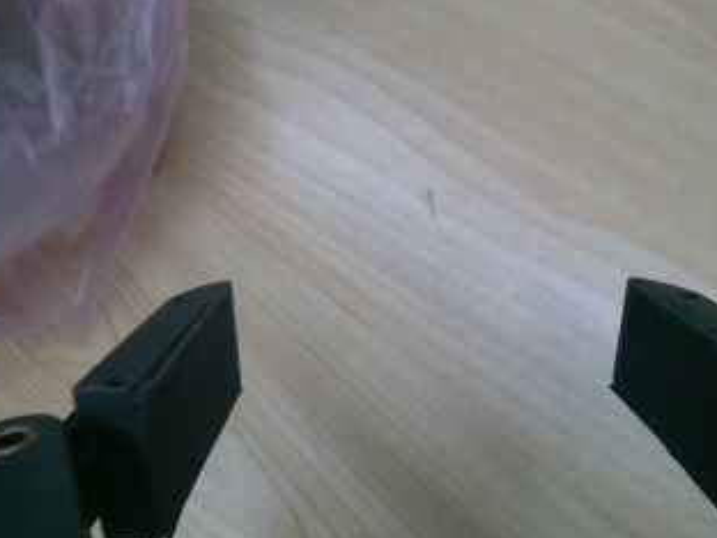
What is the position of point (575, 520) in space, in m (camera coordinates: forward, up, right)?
(0.126, -0.065, 0.056)

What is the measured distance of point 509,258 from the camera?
15.7cm

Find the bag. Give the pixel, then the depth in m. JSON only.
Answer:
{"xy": [19, 155], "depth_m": 0.171}

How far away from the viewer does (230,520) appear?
0.13 meters

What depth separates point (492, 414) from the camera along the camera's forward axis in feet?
0.45

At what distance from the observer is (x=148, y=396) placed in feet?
0.21

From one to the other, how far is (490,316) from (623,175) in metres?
0.07

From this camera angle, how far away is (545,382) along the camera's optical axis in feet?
0.46

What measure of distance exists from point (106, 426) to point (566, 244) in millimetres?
138

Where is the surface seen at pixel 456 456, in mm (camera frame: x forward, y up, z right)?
(135, -51, 27)

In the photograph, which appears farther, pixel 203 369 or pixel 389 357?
pixel 389 357

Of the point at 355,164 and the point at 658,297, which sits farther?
the point at 355,164

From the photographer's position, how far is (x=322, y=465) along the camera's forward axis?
0.450 feet

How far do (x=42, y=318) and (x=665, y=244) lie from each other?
0.652 ft

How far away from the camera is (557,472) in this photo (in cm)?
13.1

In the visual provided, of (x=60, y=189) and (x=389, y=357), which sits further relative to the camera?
(x=60, y=189)

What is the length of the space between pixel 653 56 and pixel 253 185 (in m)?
0.16

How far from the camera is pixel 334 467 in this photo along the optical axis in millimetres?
137
